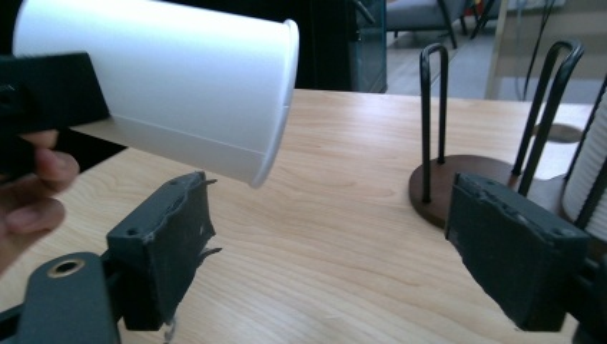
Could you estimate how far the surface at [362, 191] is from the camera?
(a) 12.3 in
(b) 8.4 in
(a) 12.3 in
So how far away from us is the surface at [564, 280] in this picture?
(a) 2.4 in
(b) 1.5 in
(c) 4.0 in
(a) 2.4 in
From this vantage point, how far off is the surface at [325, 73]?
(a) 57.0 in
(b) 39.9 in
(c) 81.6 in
(a) 57.0 in
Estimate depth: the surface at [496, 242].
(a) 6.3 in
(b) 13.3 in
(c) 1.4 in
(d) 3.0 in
(d) 3.0 in
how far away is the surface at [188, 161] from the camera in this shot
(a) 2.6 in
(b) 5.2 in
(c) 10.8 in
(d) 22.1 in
(b) 5.2 in
